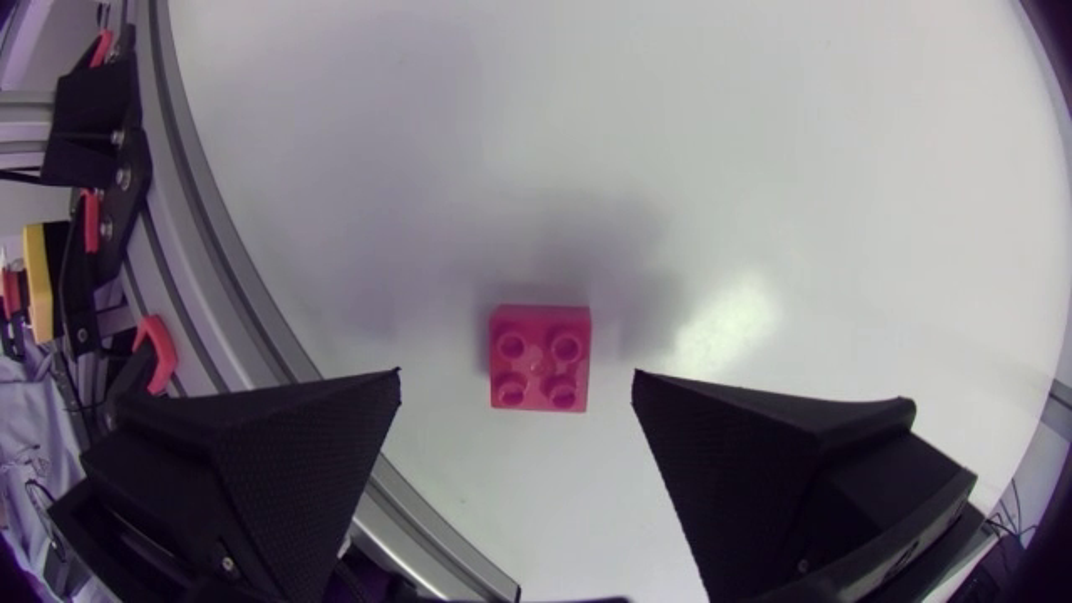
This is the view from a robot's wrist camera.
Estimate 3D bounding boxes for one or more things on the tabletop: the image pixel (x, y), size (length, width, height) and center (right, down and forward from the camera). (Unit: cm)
1. pink toy brick: [538, 355]; [3.4, 3.1, 1.9]; [0.2, 1.8, 12.8] cm

